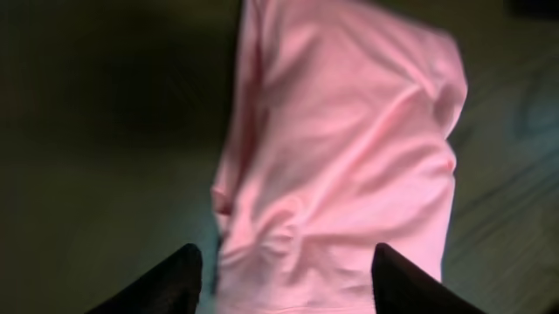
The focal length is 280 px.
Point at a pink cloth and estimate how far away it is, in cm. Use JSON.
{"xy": [334, 182], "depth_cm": 18.6}
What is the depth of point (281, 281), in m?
0.18
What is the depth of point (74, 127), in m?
0.18
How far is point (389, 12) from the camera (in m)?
0.23
